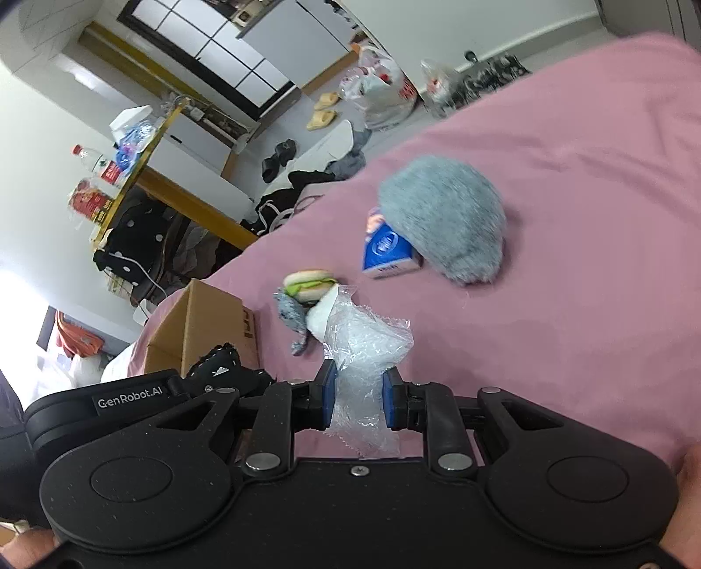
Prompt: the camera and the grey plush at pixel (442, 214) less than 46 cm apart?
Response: Yes

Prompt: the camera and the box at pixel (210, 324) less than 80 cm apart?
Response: Yes

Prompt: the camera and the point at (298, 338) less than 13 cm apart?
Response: No

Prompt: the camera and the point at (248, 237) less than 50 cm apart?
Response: No

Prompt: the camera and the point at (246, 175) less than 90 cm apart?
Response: No

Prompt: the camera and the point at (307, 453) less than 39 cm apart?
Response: Yes

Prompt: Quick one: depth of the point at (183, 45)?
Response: Roughly 191.9 cm

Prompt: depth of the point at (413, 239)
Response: Roughly 20.6 cm

